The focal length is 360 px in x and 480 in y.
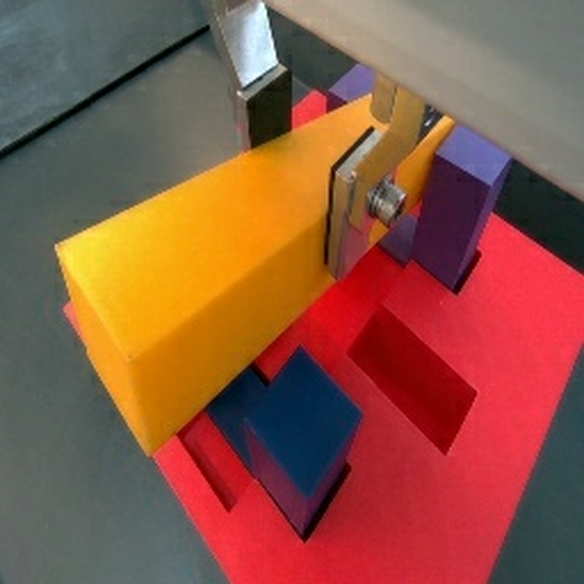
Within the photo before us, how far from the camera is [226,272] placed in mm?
96

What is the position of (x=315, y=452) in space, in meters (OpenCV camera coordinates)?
(0.010, 0.040, 0.118)

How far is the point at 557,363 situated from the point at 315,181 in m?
0.160

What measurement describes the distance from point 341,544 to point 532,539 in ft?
0.429

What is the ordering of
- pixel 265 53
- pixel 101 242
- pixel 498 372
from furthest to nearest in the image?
pixel 498 372
pixel 265 53
pixel 101 242

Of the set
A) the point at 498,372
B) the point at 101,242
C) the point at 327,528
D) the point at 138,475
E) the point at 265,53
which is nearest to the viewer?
the point at 101,242

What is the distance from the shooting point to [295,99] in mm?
380

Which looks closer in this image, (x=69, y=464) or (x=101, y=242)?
(x=101, y=242)

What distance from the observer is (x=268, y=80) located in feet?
0.417

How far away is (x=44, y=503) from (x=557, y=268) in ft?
1.085

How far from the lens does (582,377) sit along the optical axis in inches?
9.68

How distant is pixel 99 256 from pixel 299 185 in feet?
0.220

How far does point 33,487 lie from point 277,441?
0.188 meters

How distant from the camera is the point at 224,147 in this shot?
0.352m

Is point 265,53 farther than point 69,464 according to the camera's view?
No

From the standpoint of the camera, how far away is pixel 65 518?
0.209 meters

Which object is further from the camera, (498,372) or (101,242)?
(498,372)

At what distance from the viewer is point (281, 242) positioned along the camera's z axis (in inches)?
4.27

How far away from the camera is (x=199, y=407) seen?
0.109 m

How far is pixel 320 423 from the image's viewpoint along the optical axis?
12.2cm

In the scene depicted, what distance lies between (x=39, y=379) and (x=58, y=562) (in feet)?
0.309

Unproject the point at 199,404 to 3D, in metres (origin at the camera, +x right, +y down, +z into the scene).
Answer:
(-0.026, 0.026, 0.109)

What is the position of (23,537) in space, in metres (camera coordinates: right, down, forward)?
(-0.152, 0.107, 0.205)
